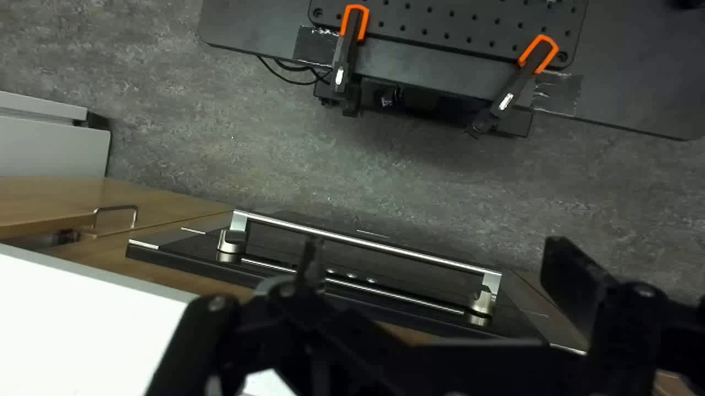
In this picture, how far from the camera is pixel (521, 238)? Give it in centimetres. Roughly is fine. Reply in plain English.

Pixel (521, 238) is at a depth of 121 cm.

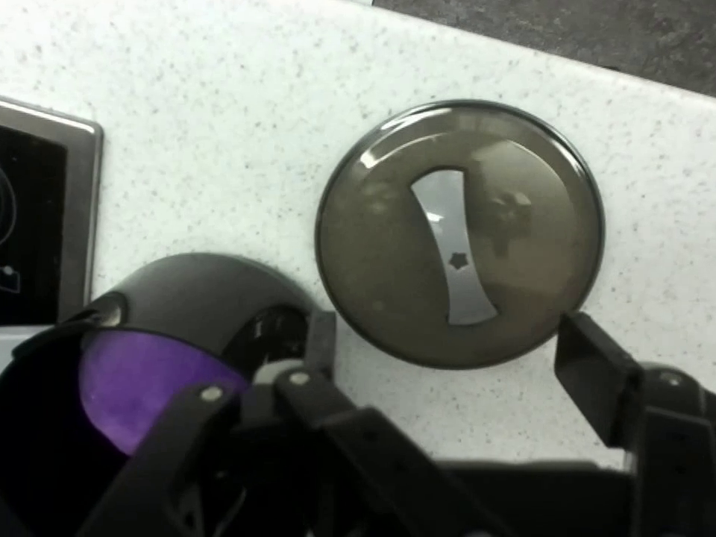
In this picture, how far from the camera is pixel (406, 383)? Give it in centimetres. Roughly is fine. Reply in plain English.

Pixel (406, 383) is at a depth of 25 cm.

